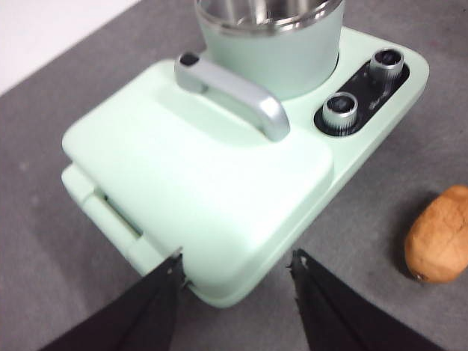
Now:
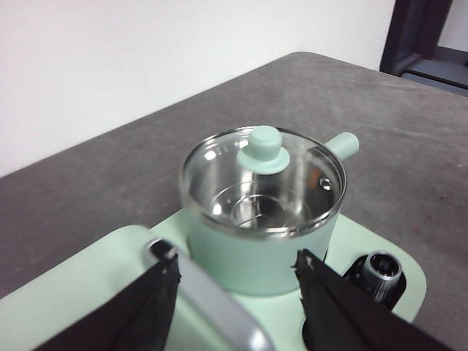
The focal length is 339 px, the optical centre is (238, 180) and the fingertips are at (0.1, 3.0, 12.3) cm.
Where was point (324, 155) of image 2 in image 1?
out of view
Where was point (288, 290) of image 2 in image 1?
[305, 92]
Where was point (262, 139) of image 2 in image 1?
out of view
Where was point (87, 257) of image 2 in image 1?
[134, 87]
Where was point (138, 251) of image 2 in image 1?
[172, 75]
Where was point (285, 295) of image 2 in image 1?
[302, 96]
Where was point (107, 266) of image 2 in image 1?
[151, 89]
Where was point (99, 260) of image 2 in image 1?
[144, 86]
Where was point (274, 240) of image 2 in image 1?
[283, 34]
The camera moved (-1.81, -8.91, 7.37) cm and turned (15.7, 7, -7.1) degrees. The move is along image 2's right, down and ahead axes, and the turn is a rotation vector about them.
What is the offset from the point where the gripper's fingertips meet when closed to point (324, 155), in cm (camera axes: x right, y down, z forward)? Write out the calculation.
Match in image 1: out of view, so can't triangulate
Depth by eye ≈ 35.4 cm
Right of the camera = (x − centre x) × depth / focal length = (324 − 238) × 35.4 / 339 = 9.0 cm
Down from the camera = (y − centre y) × depth / focal length = (155 − 180) × 35.4 / 339 = -2.6 cm
Offset = (right, down, depth) − fingertips = (9.0, -2.6, 35.4) − (0.1, 3.0, 12.3) = (8.9, -5.6, 23.1) cm
Is that point where the fingertips would close? no
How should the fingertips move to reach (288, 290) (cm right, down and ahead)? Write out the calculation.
Match in image 1: (305, 92)
Lens distortion: small
Corrected for the turn = (305, 92) rotated by (-15.7, -7, 7.1) degrees = (266, 193)
Parallax in y = 193 − 290 = -97 px
Pixels from centre = 193 − 180 = 13 px
Depth = (focal length × move down − pixels from centre × move ahead) / parallax = (339 × (-8.91) − 13 × 7.37) / (-97) = (-3020.49 − 95.81) / (-97) = -3116.3 / (-97) = 32.1 cm
Right of the camera = (x − centre x) × depth / focal length = (288 − 238) × 32.1 / 339 = 4.7 cm
Down from the camera = (y − centre y) × depth / focal length = (290 − 180) × 32.1 / 339 = 10.4 cm
Offset = (right, down, depth) − fingertips = (4.7, 10.4, 32.1) − (0.1, 3.0, 12.3) = (4.6, 7.4, 19.8) cm
Is that point where the fingertips would close? no
